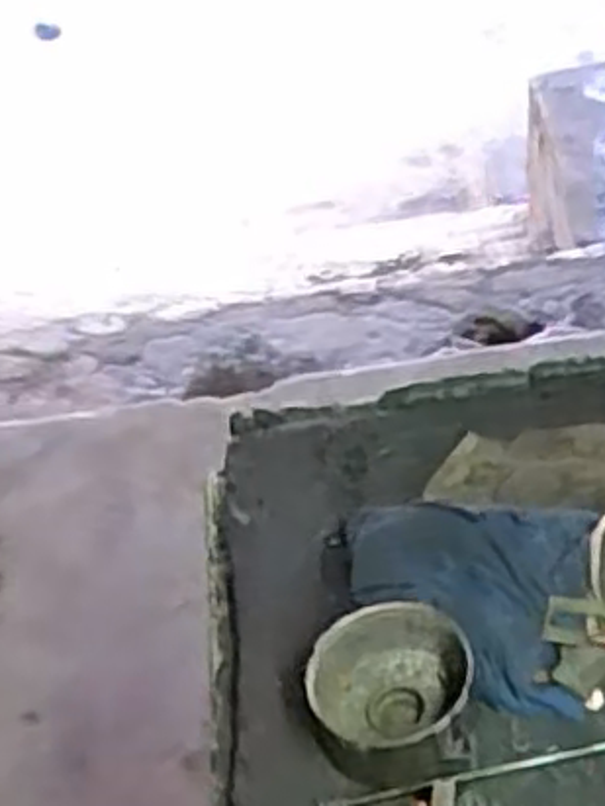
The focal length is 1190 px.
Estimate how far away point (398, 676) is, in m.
0.569
